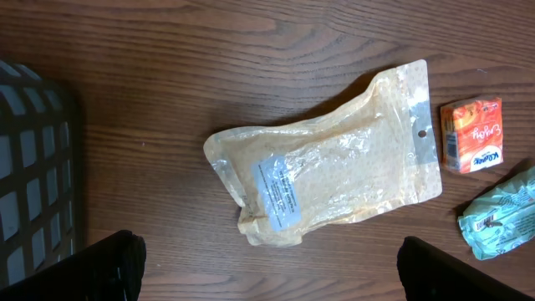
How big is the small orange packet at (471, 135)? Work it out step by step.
Physical span: about 7.7 cm
Opposite edges: (470, 99), (473, 171)
Span in the image = sqrt((473 - 470)^2 + (171 - 99)^2) = 72 px
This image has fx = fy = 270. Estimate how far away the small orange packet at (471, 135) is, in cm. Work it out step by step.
Depth = focal length * physical span / span in the image = 270 * 7.7 / 72 = 28.9 cm
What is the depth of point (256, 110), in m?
0.278
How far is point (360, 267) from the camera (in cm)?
34.0
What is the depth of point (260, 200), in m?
0.261
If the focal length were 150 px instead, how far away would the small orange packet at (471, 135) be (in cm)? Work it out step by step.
Depth = focal length * physical span / span in the image = 150 * 7.7 / 72 = 16.0 cm
